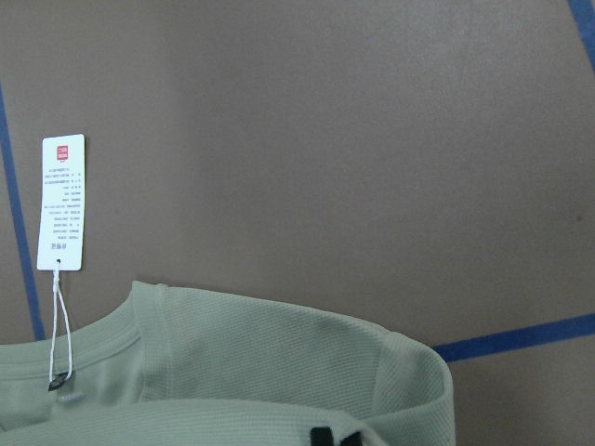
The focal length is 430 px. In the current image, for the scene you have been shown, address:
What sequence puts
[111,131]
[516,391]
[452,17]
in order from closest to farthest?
[516,391] < [452,17] < [111,131]

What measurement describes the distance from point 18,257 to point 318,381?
0.249 meters

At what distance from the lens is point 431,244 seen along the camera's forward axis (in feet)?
0.790

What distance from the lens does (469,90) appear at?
0.240 meters

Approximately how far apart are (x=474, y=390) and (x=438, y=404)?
3.4 centimetres

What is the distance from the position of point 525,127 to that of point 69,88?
12.43 inches

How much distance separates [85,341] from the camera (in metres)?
0.303

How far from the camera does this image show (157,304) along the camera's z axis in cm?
28.5

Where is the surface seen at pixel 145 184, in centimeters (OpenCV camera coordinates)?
(-10.7, -2.6, 30.0)

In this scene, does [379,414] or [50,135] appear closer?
[379,414]

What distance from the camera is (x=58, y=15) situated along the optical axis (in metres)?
0.336

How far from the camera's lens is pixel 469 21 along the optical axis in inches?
9.56

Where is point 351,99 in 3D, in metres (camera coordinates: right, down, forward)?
(0.032, -0.074, 0.260)

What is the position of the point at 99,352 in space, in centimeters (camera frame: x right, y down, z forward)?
(-13.8, 9.1, 29.9)

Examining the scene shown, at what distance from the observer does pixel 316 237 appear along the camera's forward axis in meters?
0.261

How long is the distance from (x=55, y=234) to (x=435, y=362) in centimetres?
27.7

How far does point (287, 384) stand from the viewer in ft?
0.840

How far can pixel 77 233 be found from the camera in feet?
1.029

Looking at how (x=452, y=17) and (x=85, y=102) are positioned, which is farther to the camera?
(x=85, y=102)

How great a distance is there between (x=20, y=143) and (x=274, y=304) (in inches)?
9.62

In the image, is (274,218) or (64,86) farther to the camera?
(64,86)

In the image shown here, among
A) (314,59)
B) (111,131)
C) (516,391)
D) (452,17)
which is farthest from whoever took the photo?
(111,131)

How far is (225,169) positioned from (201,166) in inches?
0.72
